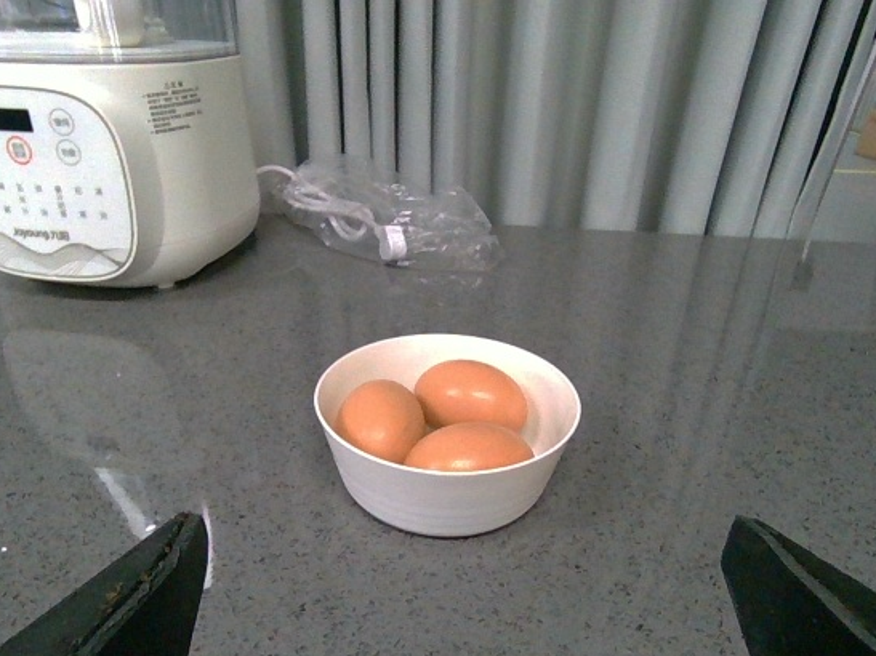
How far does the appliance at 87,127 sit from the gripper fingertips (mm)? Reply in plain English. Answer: The straight-line distance between the gripper tips and the appliance at 87,127 is 419 millimetres.
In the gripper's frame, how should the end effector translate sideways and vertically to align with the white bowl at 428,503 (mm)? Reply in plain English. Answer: The sideways and vertical offset from the gripper's axis to the white bowl at 428,503 is 2 millimetres to the right and 94 millimetres down.
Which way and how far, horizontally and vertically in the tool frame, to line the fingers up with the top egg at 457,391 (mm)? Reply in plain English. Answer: In gripper coordinates, pointing the fingers straight at the top egg at 457,391 calls for a shift of 17 millimetres to the right and 82 millimetres down.
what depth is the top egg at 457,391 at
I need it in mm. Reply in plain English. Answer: Relative to the camera, the top egg at 457,391 sits at a depth of 304 millimetres.
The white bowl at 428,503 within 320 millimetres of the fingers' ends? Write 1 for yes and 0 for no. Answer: 1
